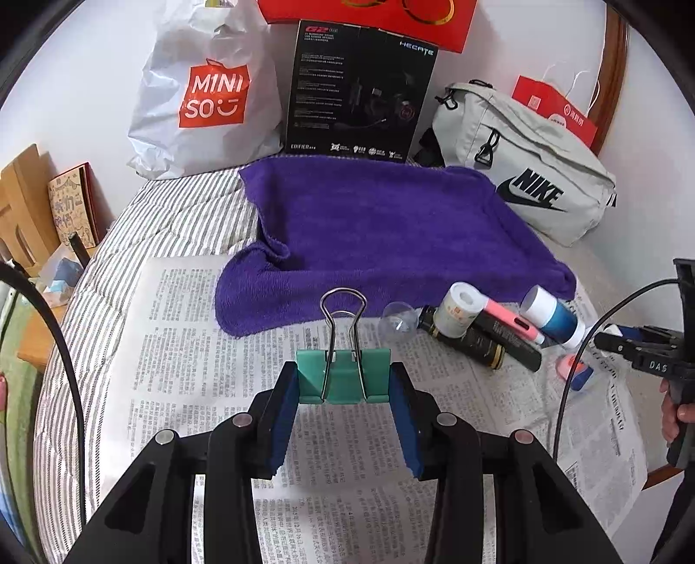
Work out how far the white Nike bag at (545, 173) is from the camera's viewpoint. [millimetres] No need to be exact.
305
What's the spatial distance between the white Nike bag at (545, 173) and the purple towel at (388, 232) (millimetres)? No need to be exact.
316
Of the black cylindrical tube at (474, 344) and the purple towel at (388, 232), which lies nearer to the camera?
black cylindrical tube
